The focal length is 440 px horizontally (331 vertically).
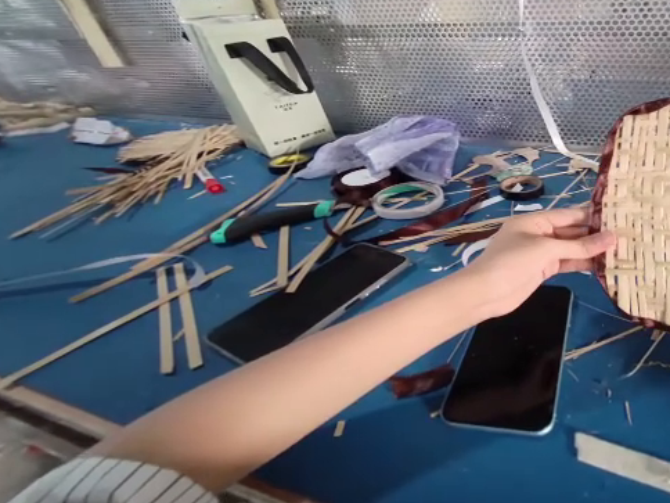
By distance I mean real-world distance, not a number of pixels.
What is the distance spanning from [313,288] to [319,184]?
0.304m

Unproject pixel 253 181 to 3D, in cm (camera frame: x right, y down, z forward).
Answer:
(-12.4, -15.1, 80.7)

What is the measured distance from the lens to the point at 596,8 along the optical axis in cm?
42.9

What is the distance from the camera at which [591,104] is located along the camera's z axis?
53.6 centimetres

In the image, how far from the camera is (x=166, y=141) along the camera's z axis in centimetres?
103.4

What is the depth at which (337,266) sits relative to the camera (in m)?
0.511

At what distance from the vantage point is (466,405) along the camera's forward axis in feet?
1.254

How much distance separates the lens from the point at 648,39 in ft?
1.363

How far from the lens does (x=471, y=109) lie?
0.737 meters

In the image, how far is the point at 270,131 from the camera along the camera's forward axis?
0.829 meters

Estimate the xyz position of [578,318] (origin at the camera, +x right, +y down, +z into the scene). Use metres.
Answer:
(0.192, 0.084, 0.352)

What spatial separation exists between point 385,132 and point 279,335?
379 millimetres

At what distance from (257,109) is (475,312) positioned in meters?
0.655

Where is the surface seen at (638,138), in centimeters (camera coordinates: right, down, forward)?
(19.8, -9.6, 24.8)

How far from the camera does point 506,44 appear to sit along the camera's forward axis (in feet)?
1.840

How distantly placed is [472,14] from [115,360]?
639mm
